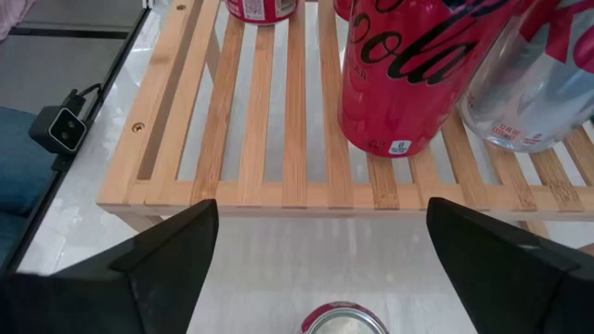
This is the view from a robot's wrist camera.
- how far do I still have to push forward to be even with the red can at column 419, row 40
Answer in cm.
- 3.0 cm
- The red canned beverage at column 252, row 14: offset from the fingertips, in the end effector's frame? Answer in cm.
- 4.6 cm to the left / 8.6 cm up / 17.6 cm forward
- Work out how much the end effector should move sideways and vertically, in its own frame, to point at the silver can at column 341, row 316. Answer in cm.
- 1.8 cm to the right / 9.9 cm down
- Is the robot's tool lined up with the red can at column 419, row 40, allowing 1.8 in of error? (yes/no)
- no
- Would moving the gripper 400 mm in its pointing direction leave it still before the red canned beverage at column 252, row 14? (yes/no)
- no
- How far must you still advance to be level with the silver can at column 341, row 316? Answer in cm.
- 4.7 cm
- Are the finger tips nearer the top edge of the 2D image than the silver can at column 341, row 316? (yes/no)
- yes
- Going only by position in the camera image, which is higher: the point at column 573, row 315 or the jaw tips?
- the jaw tips
